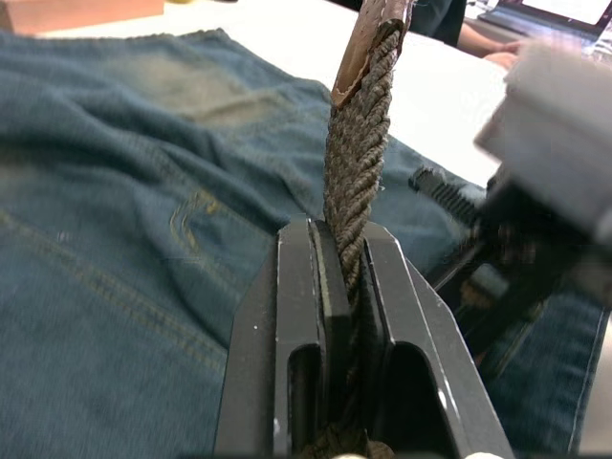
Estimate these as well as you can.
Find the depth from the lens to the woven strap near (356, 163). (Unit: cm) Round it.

8

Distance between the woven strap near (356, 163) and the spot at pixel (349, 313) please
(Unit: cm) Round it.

3

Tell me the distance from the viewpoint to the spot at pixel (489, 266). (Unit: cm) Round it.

14

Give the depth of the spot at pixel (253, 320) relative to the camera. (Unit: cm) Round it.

6

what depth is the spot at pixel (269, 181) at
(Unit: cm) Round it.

29

